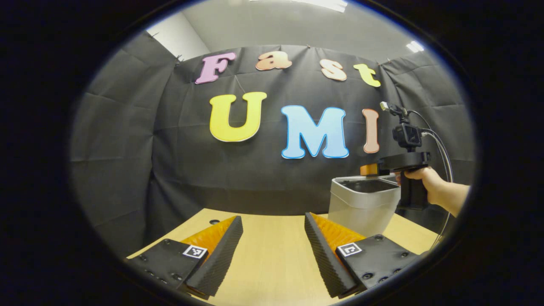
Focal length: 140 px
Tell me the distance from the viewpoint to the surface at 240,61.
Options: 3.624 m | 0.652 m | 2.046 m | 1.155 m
0.652 m

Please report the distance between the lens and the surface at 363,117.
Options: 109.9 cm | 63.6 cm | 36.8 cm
63.6 cm

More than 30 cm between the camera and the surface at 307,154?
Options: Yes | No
Yes

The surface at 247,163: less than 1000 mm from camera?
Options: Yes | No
Yes

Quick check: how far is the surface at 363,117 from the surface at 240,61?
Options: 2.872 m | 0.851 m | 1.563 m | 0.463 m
0.851 m

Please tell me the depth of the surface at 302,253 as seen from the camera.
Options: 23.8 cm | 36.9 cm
36.9 cm

